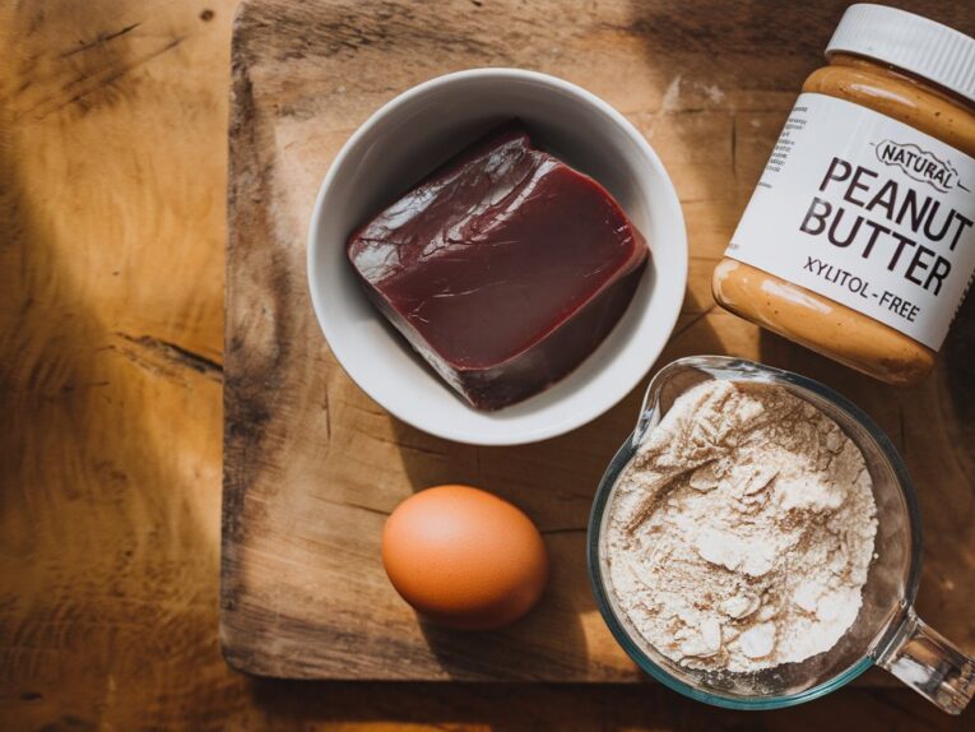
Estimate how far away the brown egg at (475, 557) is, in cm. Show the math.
Endpoints: (380, 558), (548, 558)
Actual span ≈ 5.7 cm
Span in the image = 548 - 380 = 168 px
Focal length ≈ 1700 px
Depth = focal length * actual span / span in the image = 1700 * 5.7 / 168 = 57.7 cm
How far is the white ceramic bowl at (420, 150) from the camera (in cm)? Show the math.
Endpoints: (305, 257), (690, 257)
Actual span ≈ 12.7 cm
Span in the image = 690 - 305 = 385 px
Depth = focal length * actual span / span in the image = 1700 * 12.7 / 385 = 56.1 cm
